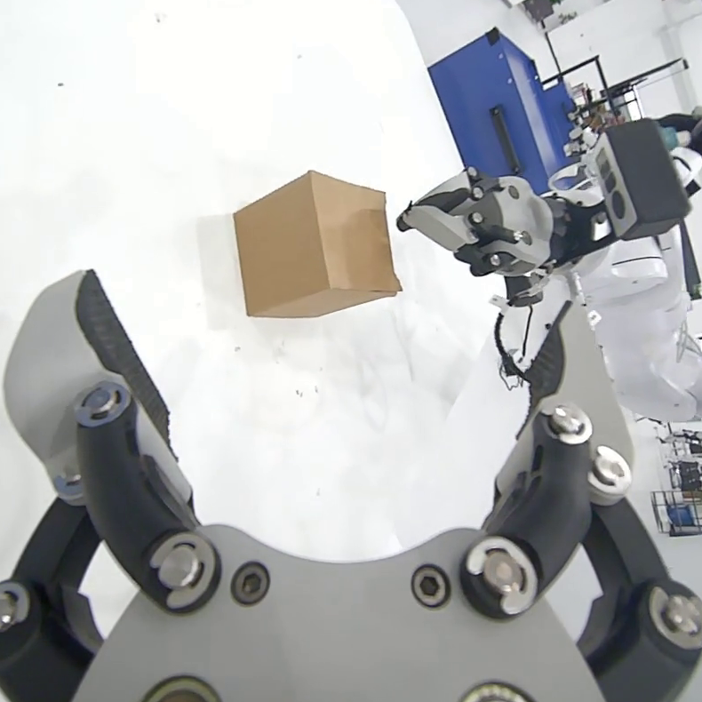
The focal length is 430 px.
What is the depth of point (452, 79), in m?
0.84
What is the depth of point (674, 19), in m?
5.39
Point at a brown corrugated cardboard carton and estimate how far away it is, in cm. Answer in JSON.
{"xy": [315, 250], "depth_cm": 26.9}
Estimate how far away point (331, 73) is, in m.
0.50
